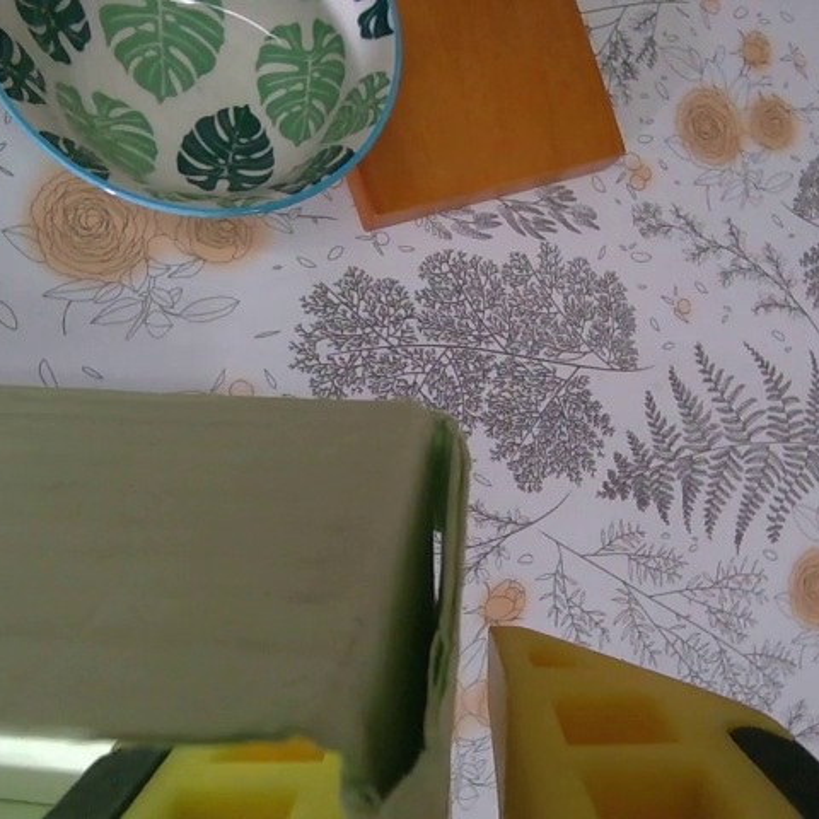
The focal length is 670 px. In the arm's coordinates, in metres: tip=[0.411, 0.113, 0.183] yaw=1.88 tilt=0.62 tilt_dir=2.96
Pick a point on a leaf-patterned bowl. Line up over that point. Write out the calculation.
Leaf-patterned bowl: at (180, 86)
Spot straight below the gripper: (300, 548)
Offset right in the picture: about -0.046 m
Offset up in the picture: about 0.167 m
Picture right, in the arm's axes = (cos(yaw), sin(yaw)) = (cos(1.88), sin(1.88)) = (-0.304, 0.953)
Picture up, in the arm's axes = (-sin(yaw), cos(yaw)) = (-0.953, -0.304)
Move = offset right * picture right + offset up * picture up = -0.046 * (-0.304, 0.953) + 0.167 * (-0.953, -0.304) = (-0.145, -0.095) m
New position = tip + move = (0.411, 0.113) + (-0.145, -0.095) = (0.266, 0.018) m
Distance to move = sqrt((-0.145)^2 + (-0.095)^2) = 0.173 m
Lined up before moving (within 0.02 m)? 0.173 >= 0.02, so no
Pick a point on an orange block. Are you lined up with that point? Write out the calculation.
Orange block: at (482, 94)
Spot straight below the gripper: (300, 548)
Offset right in the picture: about 0.067 m
Offset up in the picture: about 0.180 m
Picture right, in the arm's axes = (cos(yaw), sin(yaw)) = (cos(1.88), sin(1.88)) = (-0.304, 0.953)
Picture up, in the arm's axes = (-sin(yaw), cos(yaw)) = (-0.953, -0.304)
Move = offset right * picture right + offset up * picture up = 0.067 * (-0.304, 0.953) + 0.180 * (-0.953, -0.304) = (-0.192, 0.009) m
New position = tip + move = (0.411, 0.113) + (-0.192, 0.009) = (0.219, 0.122) m
Distance to move = sqrt((-0.192)^2 + 0.009^2) = 0.192 m
Lined up (within 0.02 m)? 0.192 >= 0.02, so no
